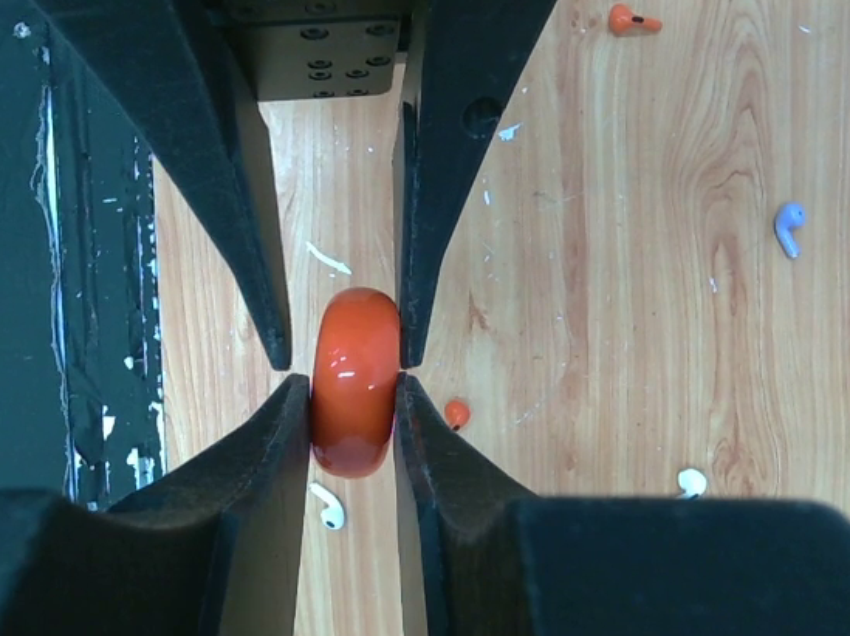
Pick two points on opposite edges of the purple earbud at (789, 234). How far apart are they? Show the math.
Physical span ≈ 3.3 cm
Opposite edges: (789, 203), (789, 257)
Apparent span = 257 − 203 = 54 px
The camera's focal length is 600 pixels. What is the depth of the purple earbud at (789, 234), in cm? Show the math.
Distance = focal length × physical span / apparent span = 600 × 3.3 / 54 = 36.7 cm
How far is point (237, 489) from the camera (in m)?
0.08
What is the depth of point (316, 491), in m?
0.39
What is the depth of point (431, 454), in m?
0.10
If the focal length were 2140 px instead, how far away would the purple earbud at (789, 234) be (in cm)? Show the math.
Distance = focal length × physical span / apparent span = 2140 × 3.3 / 54 = 130.8 cm
